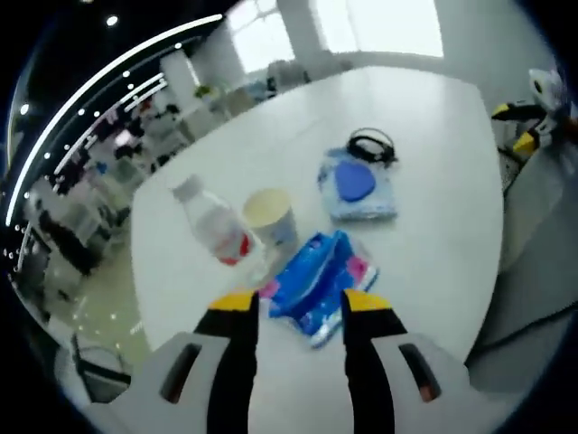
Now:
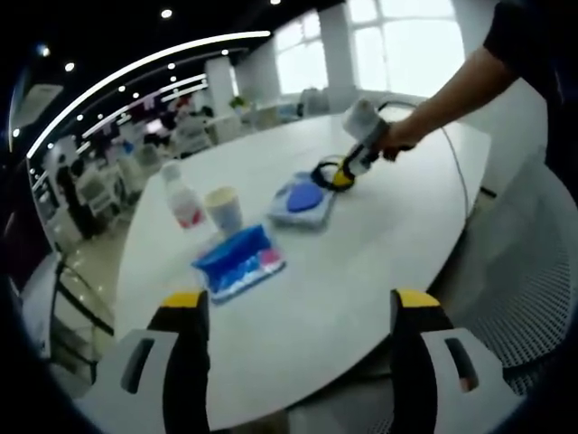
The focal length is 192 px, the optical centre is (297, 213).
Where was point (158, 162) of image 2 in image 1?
[137, 173]
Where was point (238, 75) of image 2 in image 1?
[196, 65]
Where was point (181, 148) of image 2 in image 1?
[156, 153]
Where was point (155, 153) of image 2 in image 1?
[131, 164]
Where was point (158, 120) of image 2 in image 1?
[125, 131]
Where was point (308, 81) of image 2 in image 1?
[271, 55]
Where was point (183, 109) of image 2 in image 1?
[147, 114]
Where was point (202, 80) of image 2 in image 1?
[160, 80]
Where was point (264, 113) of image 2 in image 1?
[233, 96]
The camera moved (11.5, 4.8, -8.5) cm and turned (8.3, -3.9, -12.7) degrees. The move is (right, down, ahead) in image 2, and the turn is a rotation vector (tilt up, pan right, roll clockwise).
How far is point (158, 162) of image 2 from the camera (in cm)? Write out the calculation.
Same point in image 1: (137, 173)
Lens distortion: too large to triangulate
Depth ≈ 182.8 cm
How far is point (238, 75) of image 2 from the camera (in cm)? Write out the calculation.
Same point in image 1: (196, 65)
Lens distortion: too large to triangulate
Depth ≈ 460.3 cm
